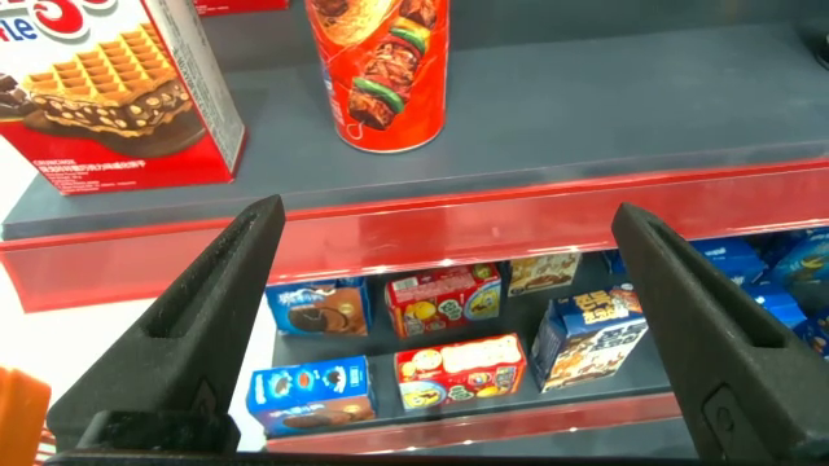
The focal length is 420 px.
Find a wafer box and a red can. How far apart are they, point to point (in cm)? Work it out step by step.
Wafer box: pixel (122, 122), depth ≈ 18.9 cm
Red can: pixel (381, 36), depth ≈ 18.3 cm
Difference across the image ≈ 12.3 cm
Depth difference = 18.9 − 18.3 = 0.6 cm
Straight-line distance = √(difference across the image² + depth difference²) = √(12.3² + 0.6²) = 12.3 cm
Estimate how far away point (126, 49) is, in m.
0.166
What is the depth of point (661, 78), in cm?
27.1
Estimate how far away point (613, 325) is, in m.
0.421
